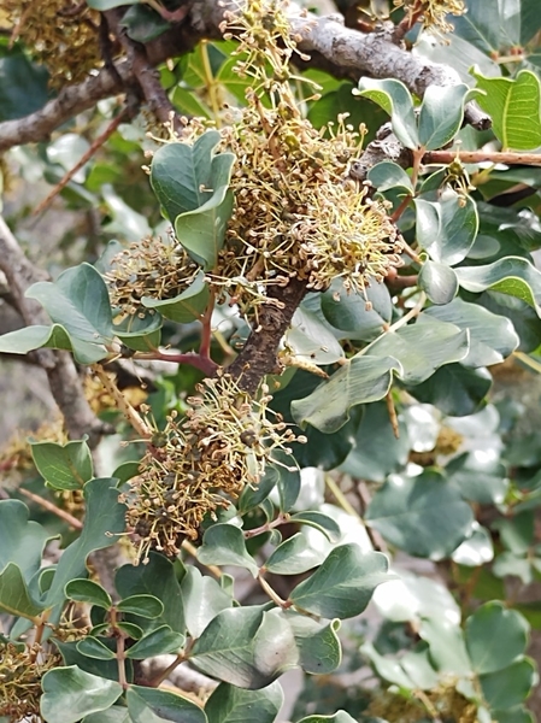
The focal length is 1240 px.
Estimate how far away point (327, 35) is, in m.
0.609
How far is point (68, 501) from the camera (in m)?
0.763
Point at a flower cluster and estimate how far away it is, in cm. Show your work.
Position in the image: (200, 464)
Opposite edges: (137, 556), (265, 389)
Apparent size = √((265 - 137)² + (556 - 389)²) = 210 px
Physical size ≈ 8.4 cm
Depth = focal length · physical size / apparent size = 1240 · 8.4 / 210 = 49.6 cm
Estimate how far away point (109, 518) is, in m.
0.531
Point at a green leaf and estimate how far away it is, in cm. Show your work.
Position in the image: (90, 535)
Opposite edges: (51, 606), (113, 480)
Apparent size = √((113 - 51)² + (606 - 480)²) = 140 px
Physical size ≈ 6.1 cm
Depth = focal length · physical size / apparent size = 1240 · 6.1 / 140 = 54.0 cm
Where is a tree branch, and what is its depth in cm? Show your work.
Position in the image: (268, 335)
Opposite edges: (242, 388), (297, 278)
Apparent size = √((297 - 242)² + (388 - 278)²) = 123 px
Physical size ≈ 5.1 cm
Depth = focal length · physical size / apparent size = 1240 · 5.1 / 123 = 51.4 cm
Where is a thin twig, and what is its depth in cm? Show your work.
Position in the image: (82, 160)
Opposite edges: (34, 215), (127, 107)
Apparent size = √((127 - 34)² + (215 - 107)²) = 143 px
Physical size ≈ 8.2 cm
Depth = focal length · physical size / apparent size = 1240 · 8.2 / 143 = 71.1 cm
